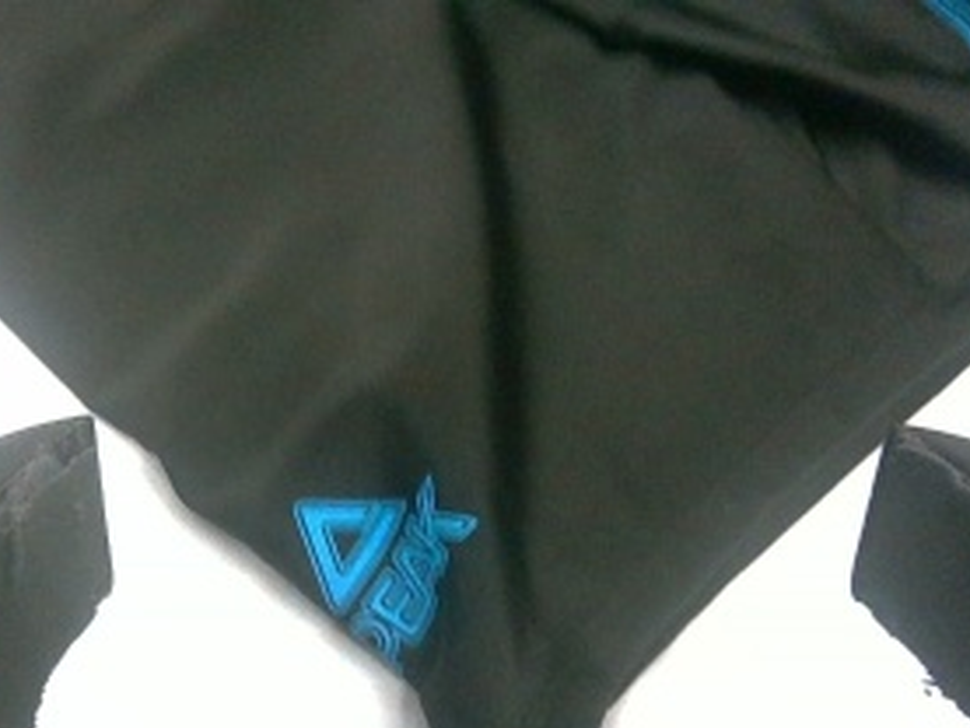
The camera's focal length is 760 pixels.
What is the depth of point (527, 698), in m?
0.120
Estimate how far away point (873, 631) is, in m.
0.145
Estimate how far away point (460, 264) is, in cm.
16.9
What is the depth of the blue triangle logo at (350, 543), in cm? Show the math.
Physical span ≈ 1.9 cm
Endpoints: (350, 502), (350, 607)
Apparent span = 607 - 502 = 105 px
Distance from the camera = focal length * physical span / apparent span = 760 * 1.9 / 105 = 13.8 cm
